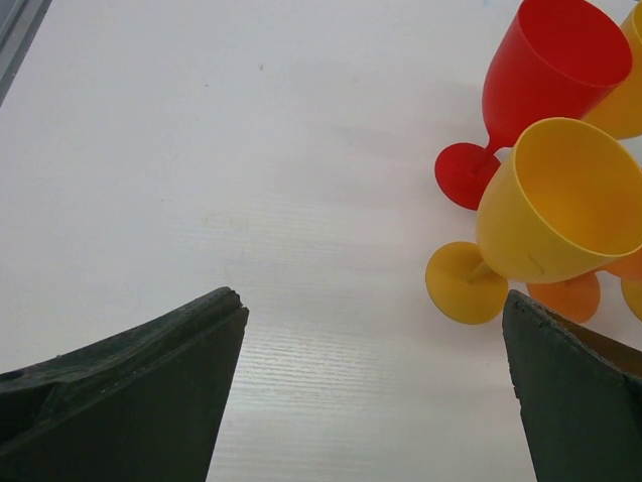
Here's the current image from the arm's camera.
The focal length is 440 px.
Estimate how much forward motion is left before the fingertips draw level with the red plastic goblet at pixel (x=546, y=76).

I'd say 6.5 inches.

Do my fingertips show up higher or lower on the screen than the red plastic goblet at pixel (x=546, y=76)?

The fingertips are lower in the image.

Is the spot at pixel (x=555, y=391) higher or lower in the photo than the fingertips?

The spot at pixel (x=555, y=391) is lower in the photo.

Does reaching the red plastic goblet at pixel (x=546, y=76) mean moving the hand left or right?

It's right for the red plastic goblet at pixel (x=546, y=76).

